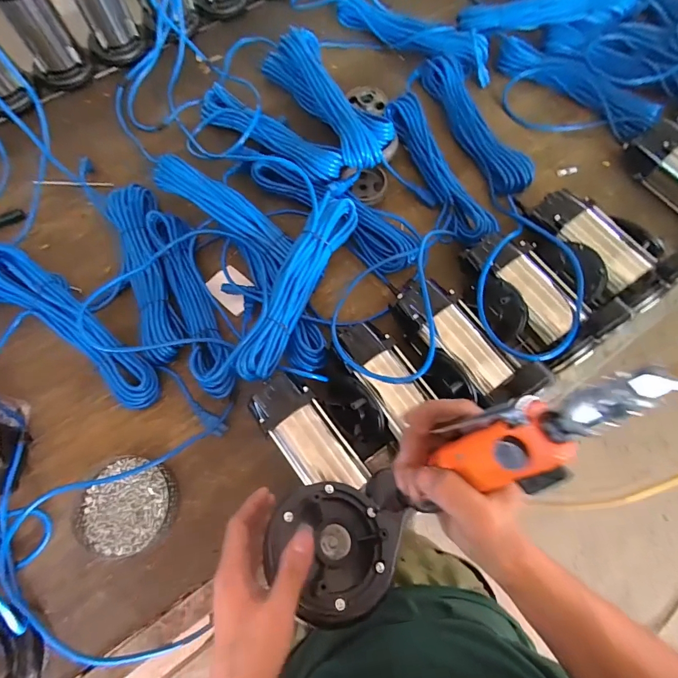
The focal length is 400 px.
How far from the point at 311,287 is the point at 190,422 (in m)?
0.29

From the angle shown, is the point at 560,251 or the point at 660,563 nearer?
the point at 560,251

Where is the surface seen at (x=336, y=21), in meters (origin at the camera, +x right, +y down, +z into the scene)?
(-0.007, -0.747, 0.947)

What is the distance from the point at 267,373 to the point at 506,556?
1.268 feet

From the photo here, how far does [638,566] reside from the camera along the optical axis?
1352 millimetres

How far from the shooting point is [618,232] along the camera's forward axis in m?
0.66

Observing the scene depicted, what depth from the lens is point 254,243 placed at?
26.53 inches

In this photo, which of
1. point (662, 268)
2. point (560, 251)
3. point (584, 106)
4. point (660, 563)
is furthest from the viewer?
point (660, 563)

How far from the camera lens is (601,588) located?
1334 millimetres

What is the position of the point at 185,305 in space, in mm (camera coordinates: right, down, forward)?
(-259, -56, 680)

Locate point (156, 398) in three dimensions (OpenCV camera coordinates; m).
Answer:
(-0.286, 0.093, 0.631)

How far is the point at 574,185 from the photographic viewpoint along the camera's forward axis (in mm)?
797

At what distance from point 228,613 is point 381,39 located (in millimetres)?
1089

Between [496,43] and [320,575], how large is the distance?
3.494 ft

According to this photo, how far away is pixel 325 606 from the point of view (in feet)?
1.11

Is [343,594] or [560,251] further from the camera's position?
[560,251]

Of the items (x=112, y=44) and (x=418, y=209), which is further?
(x=112, y=44)

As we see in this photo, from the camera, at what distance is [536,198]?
0.78 meters

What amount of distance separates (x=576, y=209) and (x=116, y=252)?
82.3cm

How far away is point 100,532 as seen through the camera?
1.873 ft

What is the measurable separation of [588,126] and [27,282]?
1093 mm

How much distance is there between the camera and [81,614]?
547 millimetres

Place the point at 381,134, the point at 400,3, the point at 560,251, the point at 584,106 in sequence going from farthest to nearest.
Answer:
the point at 400,3 → the point at 584,106 → the point at 381,134 → the point at 560,251
